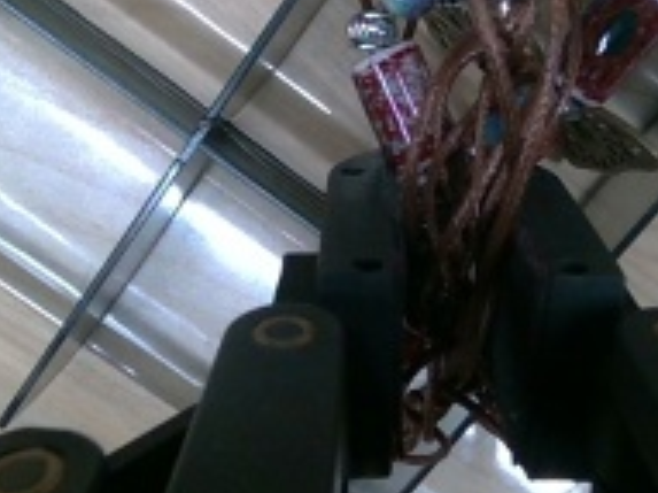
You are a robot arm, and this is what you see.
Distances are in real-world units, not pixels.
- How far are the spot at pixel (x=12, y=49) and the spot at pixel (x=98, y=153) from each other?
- 2.4 cm
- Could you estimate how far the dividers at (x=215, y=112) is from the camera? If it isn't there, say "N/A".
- 13.3 cm
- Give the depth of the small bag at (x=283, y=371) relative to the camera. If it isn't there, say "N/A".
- N/A
